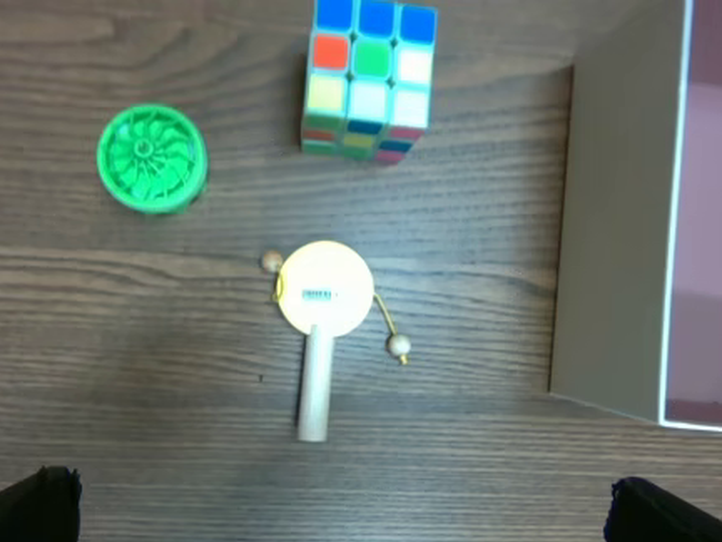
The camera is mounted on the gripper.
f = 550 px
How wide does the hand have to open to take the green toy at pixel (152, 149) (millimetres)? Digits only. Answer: 51
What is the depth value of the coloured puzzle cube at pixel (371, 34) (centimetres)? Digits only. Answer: 24.0
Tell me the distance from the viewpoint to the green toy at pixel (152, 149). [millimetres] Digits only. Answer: 260
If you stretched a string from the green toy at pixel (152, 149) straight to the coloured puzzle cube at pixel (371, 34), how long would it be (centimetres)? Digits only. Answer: 11.6
